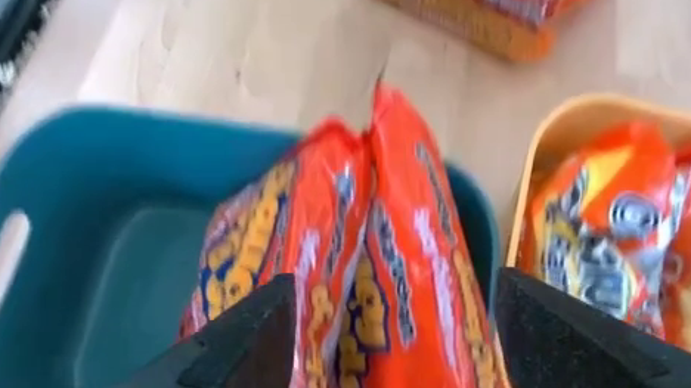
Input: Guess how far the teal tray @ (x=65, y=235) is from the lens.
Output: 230 mm.
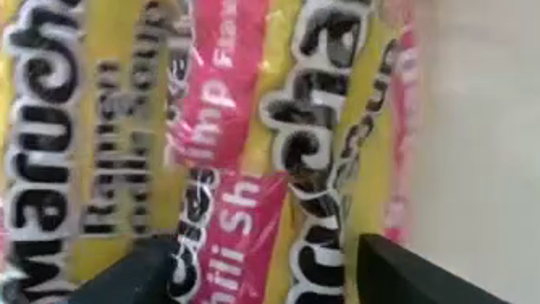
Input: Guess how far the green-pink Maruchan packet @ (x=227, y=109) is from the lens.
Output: 81 mm.
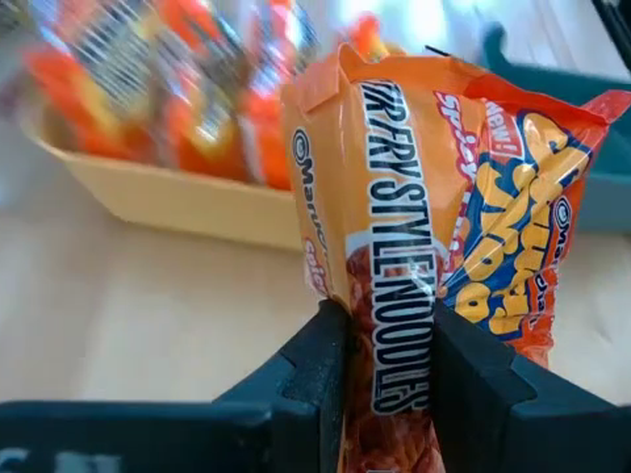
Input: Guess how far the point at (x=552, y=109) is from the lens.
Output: 113 mm.
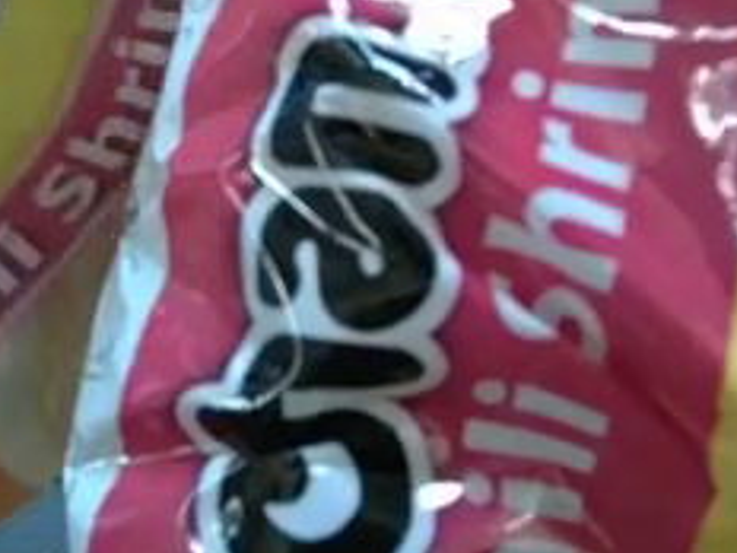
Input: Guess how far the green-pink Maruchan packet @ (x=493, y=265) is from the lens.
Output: 62 mm.
